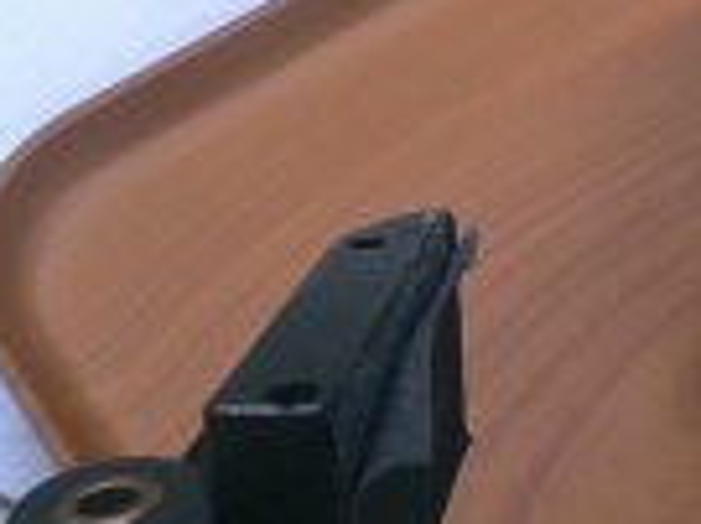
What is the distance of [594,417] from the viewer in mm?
198

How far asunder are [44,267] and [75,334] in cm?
1.6

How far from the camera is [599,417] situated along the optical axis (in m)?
0.20

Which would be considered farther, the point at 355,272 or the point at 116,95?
the point at 116,95

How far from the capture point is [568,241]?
215mm

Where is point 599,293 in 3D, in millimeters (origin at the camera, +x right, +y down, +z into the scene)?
(47, 6, 209)

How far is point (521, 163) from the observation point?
0.737ft

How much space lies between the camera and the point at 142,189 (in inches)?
9.27

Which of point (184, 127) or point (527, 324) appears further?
point (184, 127)

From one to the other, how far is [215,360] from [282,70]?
65 mm

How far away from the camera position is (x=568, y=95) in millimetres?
231

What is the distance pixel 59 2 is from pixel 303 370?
0.20 metres

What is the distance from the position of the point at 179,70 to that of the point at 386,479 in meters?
0.17

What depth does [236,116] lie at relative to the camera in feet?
0.79

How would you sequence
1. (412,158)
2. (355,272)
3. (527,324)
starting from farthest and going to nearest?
(412,158) > (527,324) > (355,272)

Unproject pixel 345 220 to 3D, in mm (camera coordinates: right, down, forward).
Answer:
(0, -8, 225)

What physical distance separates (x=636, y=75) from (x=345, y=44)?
6.2 centimetres

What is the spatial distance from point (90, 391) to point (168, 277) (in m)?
0.03

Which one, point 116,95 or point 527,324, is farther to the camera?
point 116,95

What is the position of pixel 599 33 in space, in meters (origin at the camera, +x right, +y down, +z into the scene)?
(0.053, -0.049, 0.237)

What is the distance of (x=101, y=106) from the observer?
23.4 centimetres

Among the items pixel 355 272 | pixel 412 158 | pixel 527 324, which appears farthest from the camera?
pixel 412 158

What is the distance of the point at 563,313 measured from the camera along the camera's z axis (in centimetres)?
20.8
